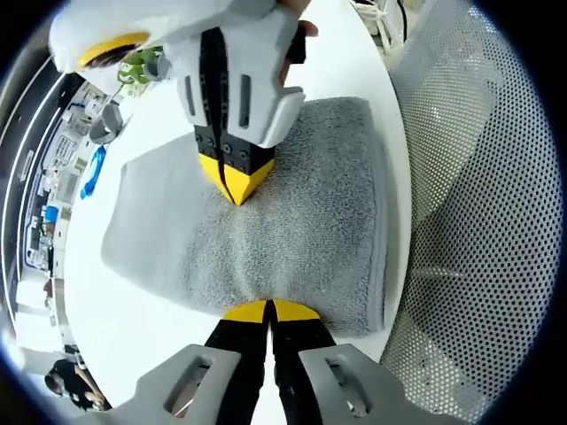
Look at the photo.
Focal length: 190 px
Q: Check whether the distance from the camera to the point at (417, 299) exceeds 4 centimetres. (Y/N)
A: Y.
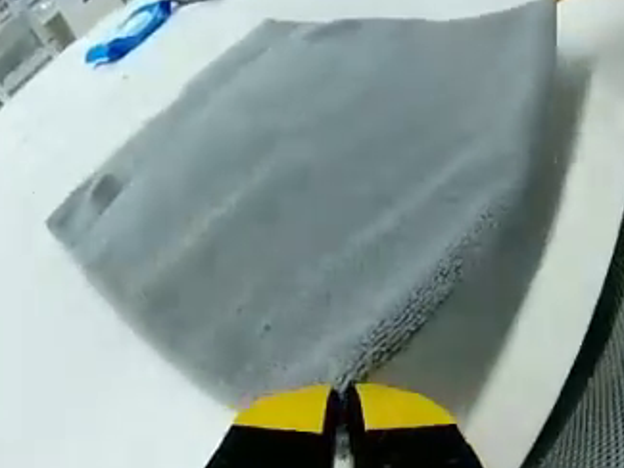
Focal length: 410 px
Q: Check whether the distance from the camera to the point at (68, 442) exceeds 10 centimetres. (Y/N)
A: Y.
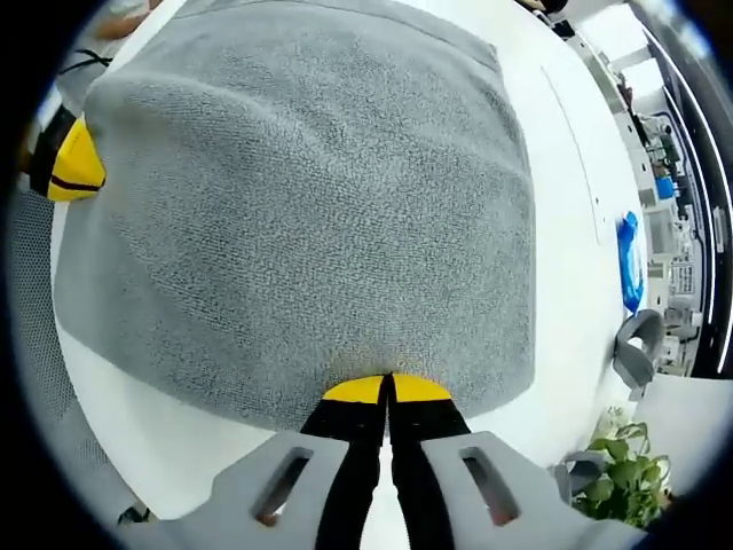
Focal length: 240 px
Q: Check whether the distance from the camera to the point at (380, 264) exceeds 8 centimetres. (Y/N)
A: Y.
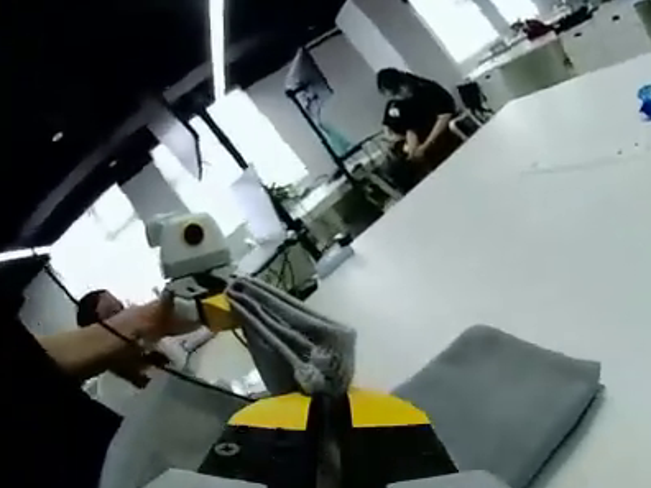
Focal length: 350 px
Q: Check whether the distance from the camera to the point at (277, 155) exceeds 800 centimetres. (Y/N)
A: N.
